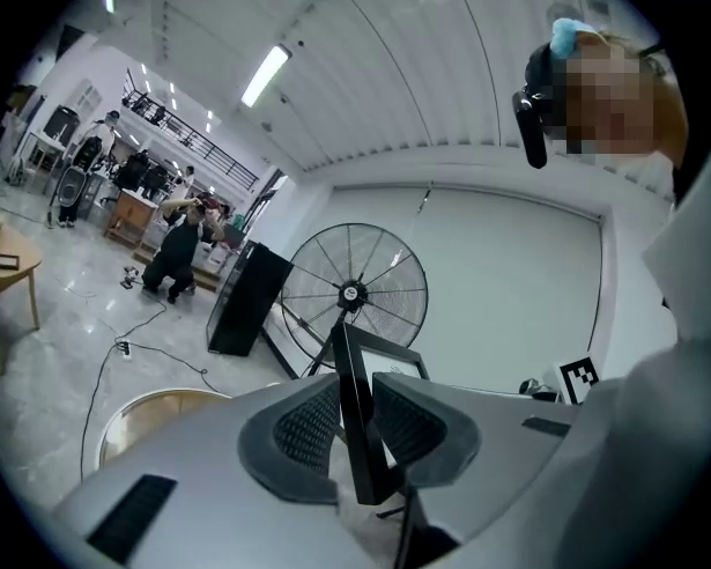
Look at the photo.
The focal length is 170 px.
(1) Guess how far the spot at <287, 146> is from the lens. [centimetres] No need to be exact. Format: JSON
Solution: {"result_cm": 265}
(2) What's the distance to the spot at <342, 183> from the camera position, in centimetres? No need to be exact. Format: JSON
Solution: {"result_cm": 268}
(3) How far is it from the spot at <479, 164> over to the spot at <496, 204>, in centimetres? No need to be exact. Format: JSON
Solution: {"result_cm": 41}
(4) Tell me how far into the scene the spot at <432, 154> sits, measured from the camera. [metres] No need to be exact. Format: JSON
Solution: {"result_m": 1.55}
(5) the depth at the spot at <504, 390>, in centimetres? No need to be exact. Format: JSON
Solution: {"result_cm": 84}
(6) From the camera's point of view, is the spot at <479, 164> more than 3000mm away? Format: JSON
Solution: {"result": false}
